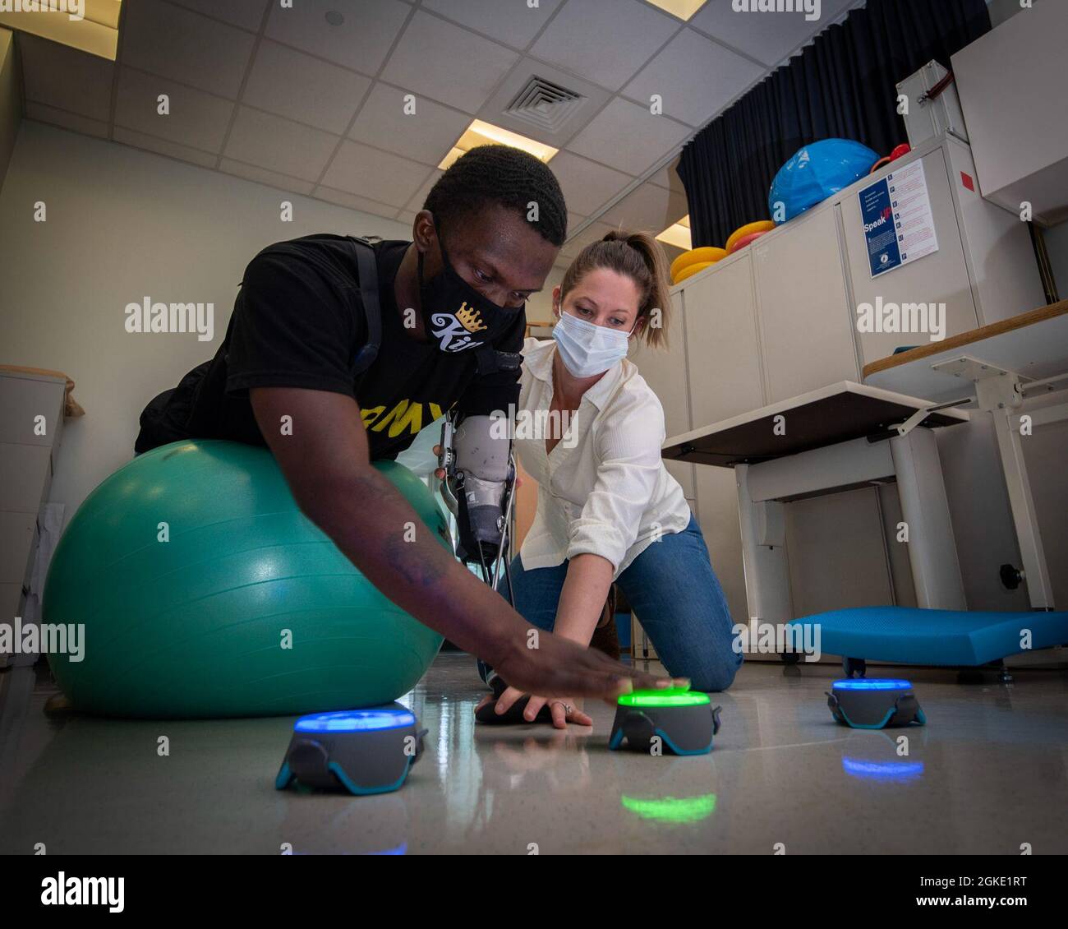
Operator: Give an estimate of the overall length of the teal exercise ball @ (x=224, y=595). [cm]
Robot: 59.6 cm.
